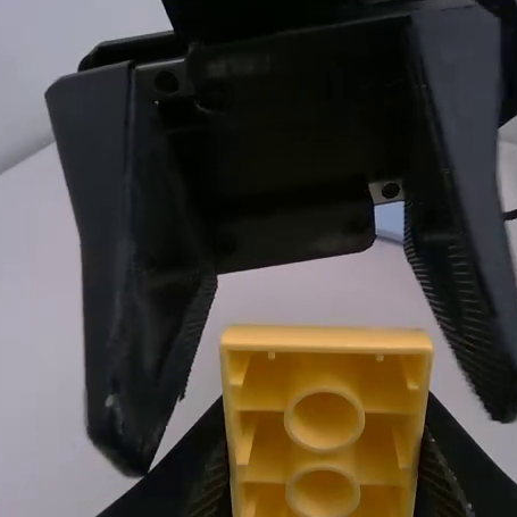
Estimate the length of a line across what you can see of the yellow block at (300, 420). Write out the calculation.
Actual size ≈ 3.3 cm
Opposite edges: (225, 420), (424, 420)
Size in the image = 424 − 225 = 199 px
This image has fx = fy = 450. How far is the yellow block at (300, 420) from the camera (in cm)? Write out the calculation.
Distance from the camera = focal length × actual size ÷ size in the image = 450 × 3.3 ÷ 199 = 7.5 cm
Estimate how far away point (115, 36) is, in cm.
63.2
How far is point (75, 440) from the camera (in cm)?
27.7
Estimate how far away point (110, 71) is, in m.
0.097
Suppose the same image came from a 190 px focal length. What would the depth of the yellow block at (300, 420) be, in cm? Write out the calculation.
Distance from the camera = focal length × actual size ÷ size in the image = 190 × 3.3 ÷ 199 = 3.2 cm
